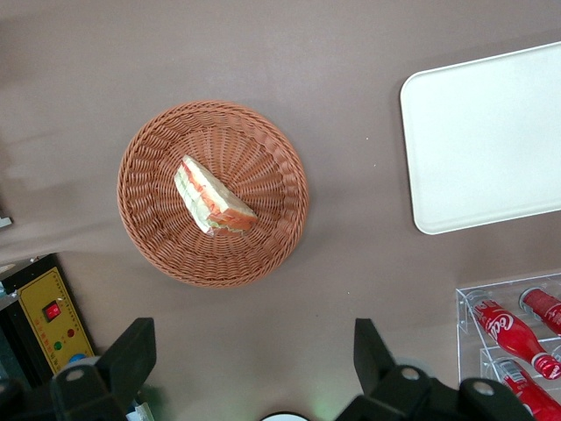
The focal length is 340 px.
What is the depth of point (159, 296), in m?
0.623
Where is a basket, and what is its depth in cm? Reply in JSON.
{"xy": [145, 218], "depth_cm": 55.1}
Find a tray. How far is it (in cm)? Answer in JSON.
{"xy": [486, 141], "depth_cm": 54.8}
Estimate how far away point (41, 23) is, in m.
0.510
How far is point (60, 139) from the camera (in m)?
0.552
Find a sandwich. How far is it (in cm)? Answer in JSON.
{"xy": [213, 198], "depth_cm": 46.3}
